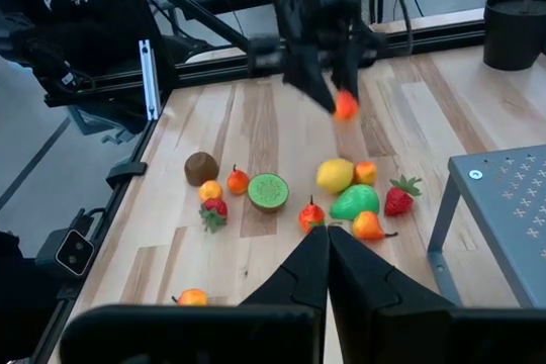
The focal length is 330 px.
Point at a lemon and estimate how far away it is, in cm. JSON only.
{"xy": [335, 172], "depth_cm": 41.1}
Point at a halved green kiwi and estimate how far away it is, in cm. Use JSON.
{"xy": [268, 191], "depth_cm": 40.6}
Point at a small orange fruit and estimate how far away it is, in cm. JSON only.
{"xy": [189, 296], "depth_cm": 32.6}
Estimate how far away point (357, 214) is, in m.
0.391
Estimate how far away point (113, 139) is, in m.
1.418
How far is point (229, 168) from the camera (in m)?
0.496
